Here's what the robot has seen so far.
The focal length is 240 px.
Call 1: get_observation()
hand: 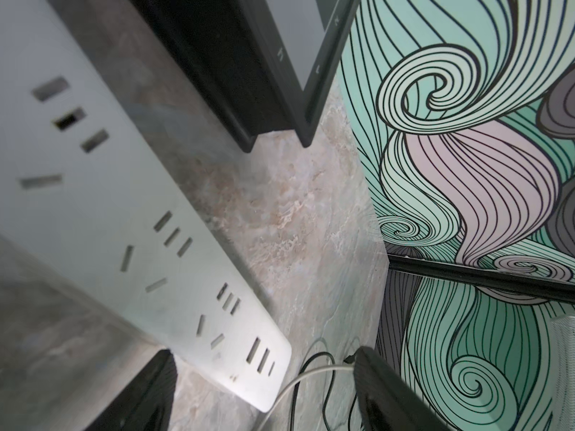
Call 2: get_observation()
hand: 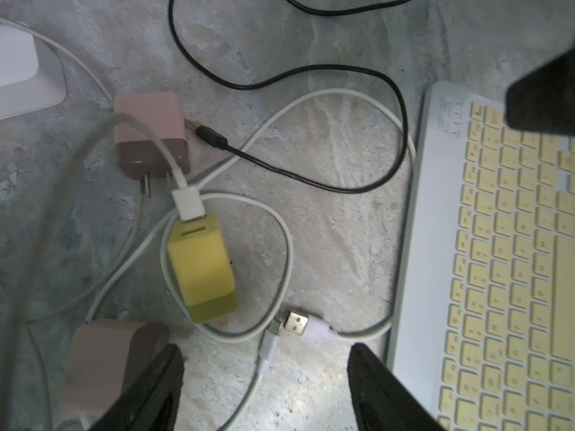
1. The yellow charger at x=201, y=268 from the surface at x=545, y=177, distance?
26.6 centimetres
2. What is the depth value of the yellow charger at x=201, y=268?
12.6 centimetres
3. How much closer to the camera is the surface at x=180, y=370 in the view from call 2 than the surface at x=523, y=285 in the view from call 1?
48.3 centimetres
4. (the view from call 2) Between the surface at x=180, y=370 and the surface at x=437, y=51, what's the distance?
28.5 centimetres
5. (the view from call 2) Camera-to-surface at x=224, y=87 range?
18.4 centimetres
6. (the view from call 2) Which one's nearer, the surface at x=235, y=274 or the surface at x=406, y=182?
the surface at x=235, y=274
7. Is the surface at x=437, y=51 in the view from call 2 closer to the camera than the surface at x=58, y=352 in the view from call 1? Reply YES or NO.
NO
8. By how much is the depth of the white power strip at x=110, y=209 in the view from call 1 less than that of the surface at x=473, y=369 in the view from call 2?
10.5 centimetres
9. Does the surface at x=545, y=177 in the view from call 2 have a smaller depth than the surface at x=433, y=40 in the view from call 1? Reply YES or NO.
YES
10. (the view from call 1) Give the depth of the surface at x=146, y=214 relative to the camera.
8.0 centimetres
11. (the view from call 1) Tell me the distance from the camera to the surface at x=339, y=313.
33.7 centimetres
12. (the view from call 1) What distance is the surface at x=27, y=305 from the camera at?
6.8 centimetres
